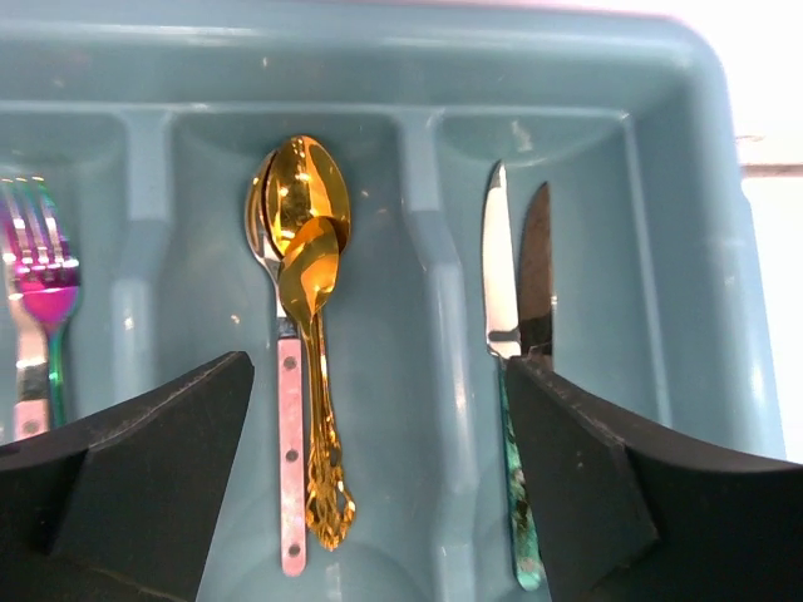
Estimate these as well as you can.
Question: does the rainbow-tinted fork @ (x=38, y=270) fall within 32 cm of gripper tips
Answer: Yes

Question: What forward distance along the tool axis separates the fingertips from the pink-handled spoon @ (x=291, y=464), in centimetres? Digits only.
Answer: 1.1

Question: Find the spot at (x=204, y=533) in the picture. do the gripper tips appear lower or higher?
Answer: Higher

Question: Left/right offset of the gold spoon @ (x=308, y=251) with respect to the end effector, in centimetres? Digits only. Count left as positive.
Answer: 3.7

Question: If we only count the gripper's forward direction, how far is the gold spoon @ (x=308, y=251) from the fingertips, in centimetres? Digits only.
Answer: 8.8

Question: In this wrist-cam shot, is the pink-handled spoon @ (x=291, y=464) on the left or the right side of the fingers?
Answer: left

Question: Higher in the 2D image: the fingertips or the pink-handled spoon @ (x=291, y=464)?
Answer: The fingertips

